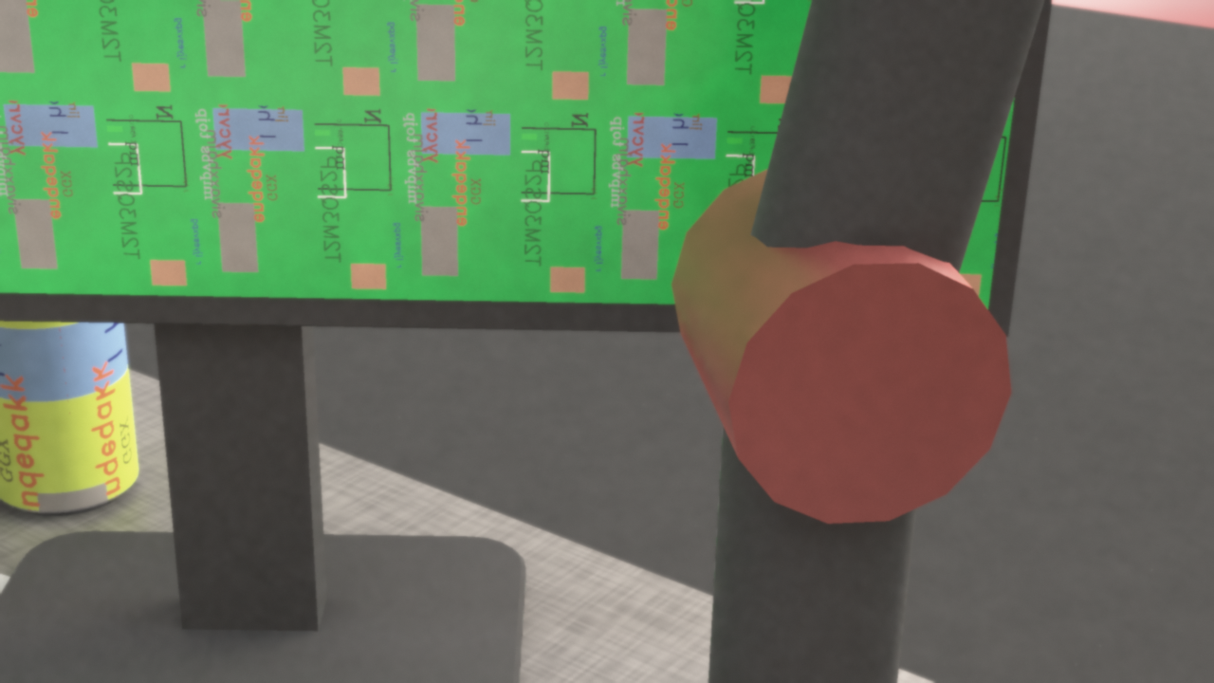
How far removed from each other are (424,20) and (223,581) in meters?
0.25

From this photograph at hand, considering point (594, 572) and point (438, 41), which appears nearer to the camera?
point (438, 41)

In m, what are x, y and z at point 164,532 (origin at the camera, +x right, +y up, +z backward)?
(-0.198, -0.086, -0.744)

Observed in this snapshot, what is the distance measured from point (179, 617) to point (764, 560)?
11.73 inches

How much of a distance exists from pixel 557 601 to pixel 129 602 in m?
0.18

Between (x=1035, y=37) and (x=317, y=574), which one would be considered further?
(x=317, y=574)

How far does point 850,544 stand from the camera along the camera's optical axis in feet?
1.58

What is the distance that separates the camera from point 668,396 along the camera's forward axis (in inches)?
93.07

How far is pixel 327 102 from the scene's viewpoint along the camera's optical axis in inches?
22.70

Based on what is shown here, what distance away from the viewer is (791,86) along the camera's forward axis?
45.6 centimetres

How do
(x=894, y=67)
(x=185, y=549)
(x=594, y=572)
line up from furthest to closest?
(x=594, y=572) → (x=185, y=549) → (x=894, y=67)

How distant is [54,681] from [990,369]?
38.9cm

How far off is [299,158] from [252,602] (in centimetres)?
19.2

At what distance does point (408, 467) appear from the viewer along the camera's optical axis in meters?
2.15

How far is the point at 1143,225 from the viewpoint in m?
3.09

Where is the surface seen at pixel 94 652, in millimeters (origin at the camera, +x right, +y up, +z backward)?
(-203, -123, -658)

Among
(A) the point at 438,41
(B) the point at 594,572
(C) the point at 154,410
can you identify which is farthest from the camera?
(C) the point at 154,410

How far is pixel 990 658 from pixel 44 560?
4.178ft

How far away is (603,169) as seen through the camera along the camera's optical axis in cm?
58.7

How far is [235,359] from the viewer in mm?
626

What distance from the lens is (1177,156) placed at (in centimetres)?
350.6

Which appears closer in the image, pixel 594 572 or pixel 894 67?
pixel 894 67

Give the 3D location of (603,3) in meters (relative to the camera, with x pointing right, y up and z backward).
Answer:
(-0.001, 0.115, -0.564)
